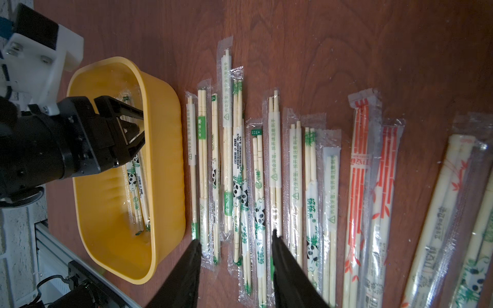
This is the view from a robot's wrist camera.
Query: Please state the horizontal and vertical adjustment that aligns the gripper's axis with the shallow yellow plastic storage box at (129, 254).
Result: 15.8 centimeters to the left / 14.3 centimeters down.
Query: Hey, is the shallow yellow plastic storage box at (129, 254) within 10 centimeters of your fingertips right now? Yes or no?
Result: No.
